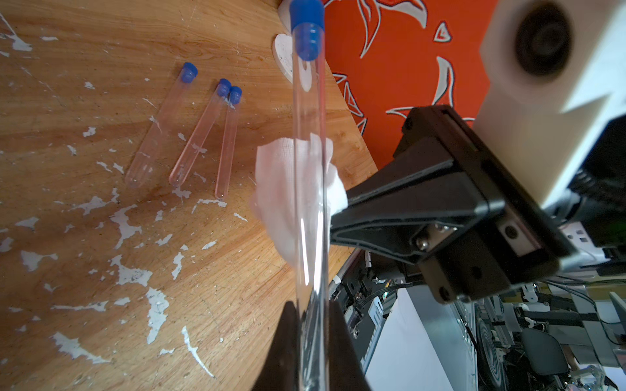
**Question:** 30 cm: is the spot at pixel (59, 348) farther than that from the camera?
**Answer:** No

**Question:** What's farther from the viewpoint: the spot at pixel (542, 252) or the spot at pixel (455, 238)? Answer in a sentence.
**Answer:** It would be the spot at pixel (455, 238).

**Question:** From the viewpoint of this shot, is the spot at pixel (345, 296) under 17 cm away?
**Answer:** No

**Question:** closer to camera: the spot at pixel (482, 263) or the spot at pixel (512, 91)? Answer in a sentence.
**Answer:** That would be the spot at pixel (512, 91).

